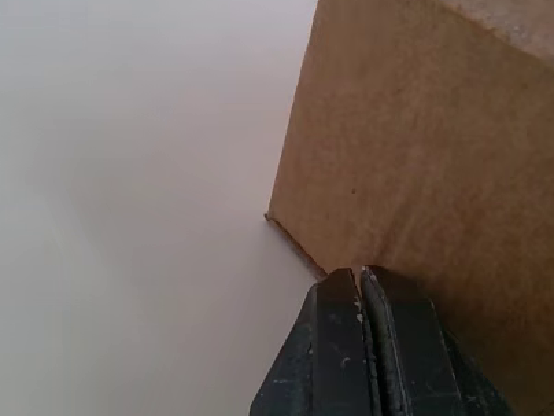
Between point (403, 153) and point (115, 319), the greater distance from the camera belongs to point (115, 319).
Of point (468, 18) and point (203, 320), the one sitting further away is point (203, 320).
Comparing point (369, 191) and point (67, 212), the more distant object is point (67, 212).
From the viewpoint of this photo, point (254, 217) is 13.1 cm away.
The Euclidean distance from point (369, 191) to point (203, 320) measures 4.4 cm.
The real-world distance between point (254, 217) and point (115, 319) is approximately 4.1 cm.
